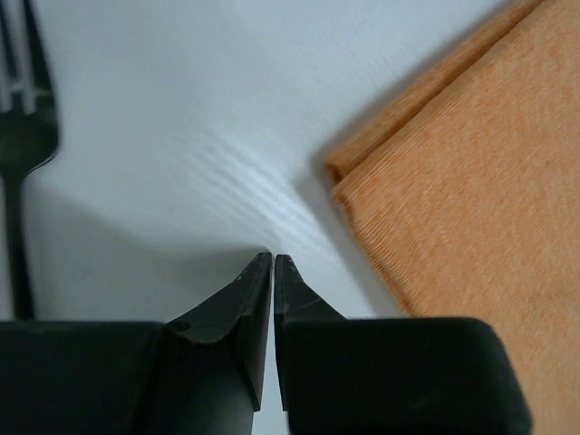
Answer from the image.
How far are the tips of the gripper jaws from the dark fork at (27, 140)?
Approximately 95 mm.
